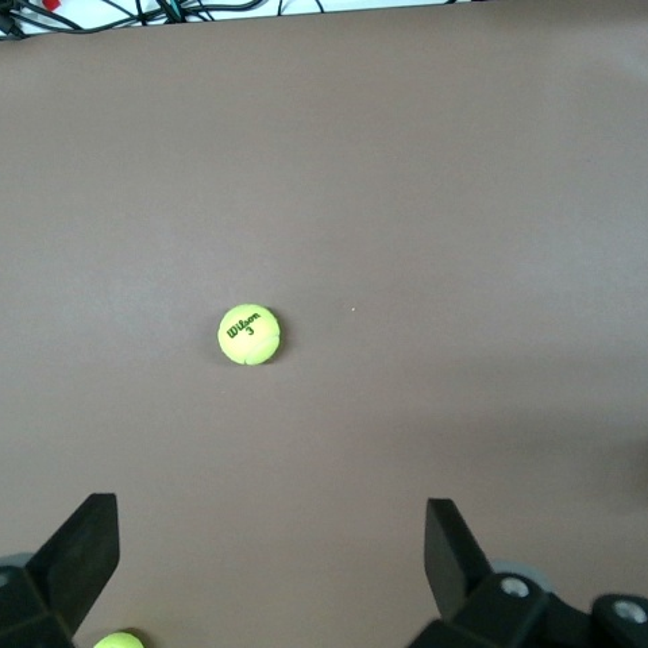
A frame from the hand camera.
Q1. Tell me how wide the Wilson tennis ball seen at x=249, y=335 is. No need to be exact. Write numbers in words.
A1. seven centimetres

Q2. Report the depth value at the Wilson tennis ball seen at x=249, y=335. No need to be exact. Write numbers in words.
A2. fifty-six centimetres

